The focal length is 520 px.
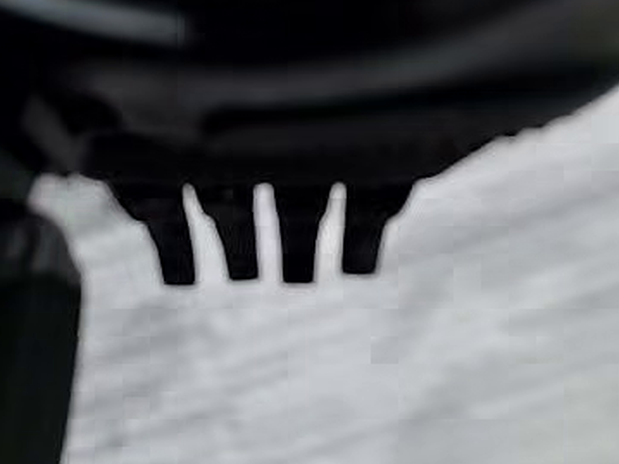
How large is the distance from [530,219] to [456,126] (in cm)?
59.2

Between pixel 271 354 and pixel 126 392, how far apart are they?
0.626ft

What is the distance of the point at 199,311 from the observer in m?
0.63

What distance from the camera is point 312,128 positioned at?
0.06 m

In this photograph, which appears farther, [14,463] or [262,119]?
[14,463]

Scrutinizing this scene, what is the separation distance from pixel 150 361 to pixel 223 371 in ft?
0.32

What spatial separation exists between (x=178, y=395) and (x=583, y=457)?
0.45m

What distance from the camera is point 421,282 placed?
601 mm

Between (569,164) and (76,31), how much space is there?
0.66m

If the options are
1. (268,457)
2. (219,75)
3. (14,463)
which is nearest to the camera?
(219,75)

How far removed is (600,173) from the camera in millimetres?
616

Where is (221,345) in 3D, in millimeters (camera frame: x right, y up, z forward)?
(-107, -138, 612)

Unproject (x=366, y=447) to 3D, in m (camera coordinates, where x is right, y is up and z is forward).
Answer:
(0.062, -0.236, 0.545)

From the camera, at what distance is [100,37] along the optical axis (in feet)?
0.17

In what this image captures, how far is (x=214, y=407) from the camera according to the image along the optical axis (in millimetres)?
588

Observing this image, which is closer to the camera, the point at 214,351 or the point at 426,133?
the point at 426,133

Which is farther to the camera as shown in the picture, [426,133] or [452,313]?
[452,313]

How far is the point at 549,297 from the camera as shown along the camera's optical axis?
57.5 centimetres

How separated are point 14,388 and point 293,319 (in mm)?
538

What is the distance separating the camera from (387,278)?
60.6 cm

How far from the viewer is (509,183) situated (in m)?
0.63

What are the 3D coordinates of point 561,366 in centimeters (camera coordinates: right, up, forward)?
(26.6, -14.3, 54.8)

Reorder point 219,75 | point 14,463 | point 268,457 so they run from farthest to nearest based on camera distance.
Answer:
point 268,457 > point 14,463 > point 219,75
